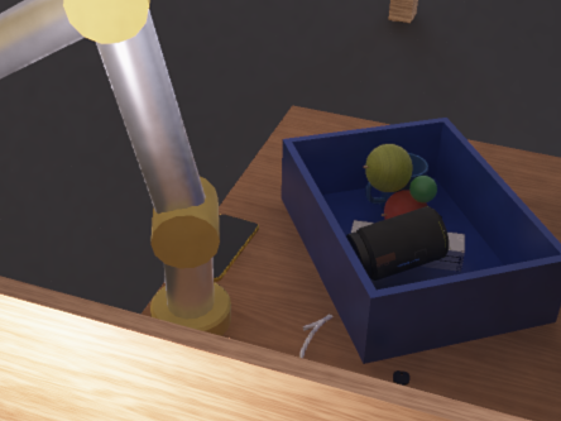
Operator: Quick one: depth of the jar seen at column 401, row 243, in metres?
Robot: 1.15
Operator: Give me the range from the camera to the ball seen at column 423, row 189. Give it in metres.
Robot: 1.24
Operator: Camera-to-spot at pixel column 386, row 175 range, in metres?
Robot: 1.24
Operator: Work out how far the spot at pixel column 434, row 334 is from the camera's viewpoint. Give it in metres.
Robot: 1.10
Operator: How much distance lies between the jar seen at column 401, row 243 and the ball seen at column 423, row 189, point to point, in metres?
Robot: 0.13
Operator: Distance of the spot at pixel column 484, row 171 from the lens, in metres?
Robot: 1.27
